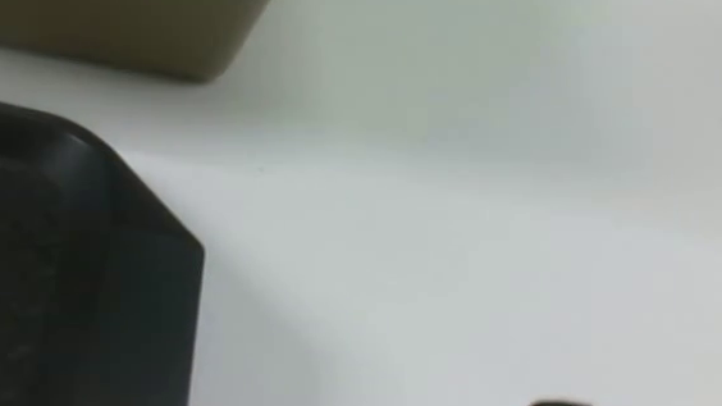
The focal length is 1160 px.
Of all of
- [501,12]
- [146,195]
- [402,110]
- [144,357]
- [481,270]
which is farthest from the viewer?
[501,12]

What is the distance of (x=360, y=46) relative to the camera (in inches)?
18.75

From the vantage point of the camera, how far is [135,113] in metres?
0.390

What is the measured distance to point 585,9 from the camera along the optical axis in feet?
1.881

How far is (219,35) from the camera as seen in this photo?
0.401 metres

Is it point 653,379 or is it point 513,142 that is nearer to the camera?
point 653,379

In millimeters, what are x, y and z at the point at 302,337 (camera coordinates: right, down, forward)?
(-17, 38, 332)

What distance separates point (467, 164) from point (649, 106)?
0.396ft

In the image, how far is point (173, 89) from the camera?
41.0 centimetres

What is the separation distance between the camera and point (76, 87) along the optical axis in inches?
15.35

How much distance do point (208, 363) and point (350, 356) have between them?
0.043 meters

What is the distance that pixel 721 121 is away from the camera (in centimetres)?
52.0

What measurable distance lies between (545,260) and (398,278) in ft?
0.196

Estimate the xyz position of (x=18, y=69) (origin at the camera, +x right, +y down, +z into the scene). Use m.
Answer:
(-0.116, -0.045, 0.387)

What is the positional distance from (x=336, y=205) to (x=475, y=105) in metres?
0.105

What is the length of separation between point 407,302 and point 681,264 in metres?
0.116

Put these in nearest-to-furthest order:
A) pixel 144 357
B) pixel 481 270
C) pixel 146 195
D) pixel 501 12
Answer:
1. pixel 144 357
2. pixel 146 195
3. pixel 481 270
4. pixel 501 12

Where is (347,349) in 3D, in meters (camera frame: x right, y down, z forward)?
(-0.004, 0.042, 0.334)

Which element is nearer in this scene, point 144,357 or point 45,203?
point 144,357

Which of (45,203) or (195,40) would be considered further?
(195,40)

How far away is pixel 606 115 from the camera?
1.617ft

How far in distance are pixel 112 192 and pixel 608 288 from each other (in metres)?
0.171

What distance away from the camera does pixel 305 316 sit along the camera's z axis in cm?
33.9
